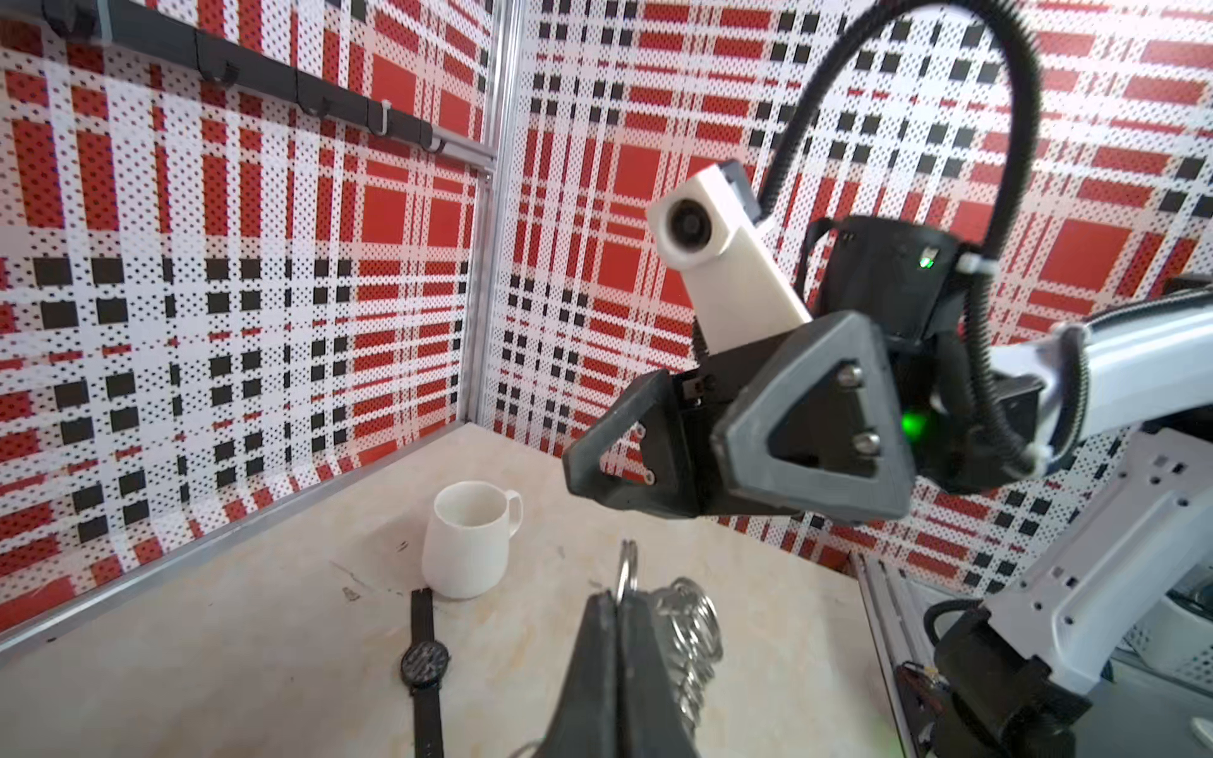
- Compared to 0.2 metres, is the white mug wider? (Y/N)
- N
